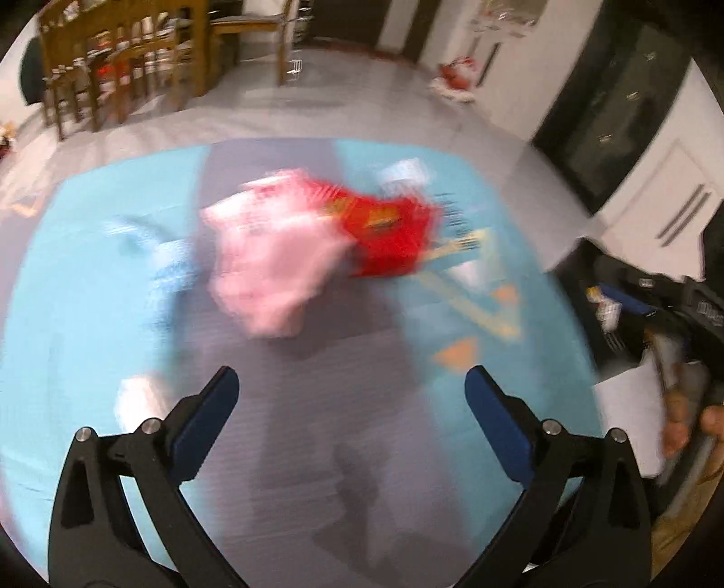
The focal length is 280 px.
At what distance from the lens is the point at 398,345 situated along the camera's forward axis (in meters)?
0.20

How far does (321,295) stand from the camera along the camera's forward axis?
0.700ft

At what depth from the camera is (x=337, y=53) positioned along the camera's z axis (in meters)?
2.12

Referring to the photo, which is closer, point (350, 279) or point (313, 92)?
point (350, 279)

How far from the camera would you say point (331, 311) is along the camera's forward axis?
20.8 centimetres

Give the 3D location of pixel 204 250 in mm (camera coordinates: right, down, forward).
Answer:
(-123, -35, 210)

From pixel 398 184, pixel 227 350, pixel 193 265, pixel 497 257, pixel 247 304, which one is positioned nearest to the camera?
pixel 247 304

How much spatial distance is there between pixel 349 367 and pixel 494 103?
2.45 meters

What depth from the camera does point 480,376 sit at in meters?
0.09

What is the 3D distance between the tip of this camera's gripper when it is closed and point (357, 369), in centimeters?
6.2

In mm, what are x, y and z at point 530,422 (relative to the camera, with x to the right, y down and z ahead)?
(54, 39, 64)

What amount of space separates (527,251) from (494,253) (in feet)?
0.24

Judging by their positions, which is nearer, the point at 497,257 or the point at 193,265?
the point at 193,265

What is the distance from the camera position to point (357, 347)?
0.20 m

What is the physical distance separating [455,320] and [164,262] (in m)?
0.25

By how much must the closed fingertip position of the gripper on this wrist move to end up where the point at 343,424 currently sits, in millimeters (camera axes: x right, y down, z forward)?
(-5, 52, 36)

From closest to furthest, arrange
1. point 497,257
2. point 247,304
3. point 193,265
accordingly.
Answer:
point 247,304 → point 193,265 → point 497,257

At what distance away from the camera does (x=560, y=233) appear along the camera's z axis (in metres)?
1.06

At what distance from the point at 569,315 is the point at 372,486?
302mm

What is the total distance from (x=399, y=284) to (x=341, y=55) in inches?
119.07

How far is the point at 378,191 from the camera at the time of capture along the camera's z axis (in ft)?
0.97

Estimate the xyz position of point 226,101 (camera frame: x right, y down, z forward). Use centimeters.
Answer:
(-61.2, -93.6, 103.5)

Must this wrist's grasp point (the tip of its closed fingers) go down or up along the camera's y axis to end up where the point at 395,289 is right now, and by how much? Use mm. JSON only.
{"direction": "up", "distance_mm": 37}

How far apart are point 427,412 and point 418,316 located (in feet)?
0.26

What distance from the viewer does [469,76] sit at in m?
1.76

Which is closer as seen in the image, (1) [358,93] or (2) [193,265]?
(2) [193,265]

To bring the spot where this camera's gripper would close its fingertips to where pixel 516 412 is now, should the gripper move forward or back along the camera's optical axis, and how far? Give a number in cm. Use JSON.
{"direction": "back", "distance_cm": 6.1}
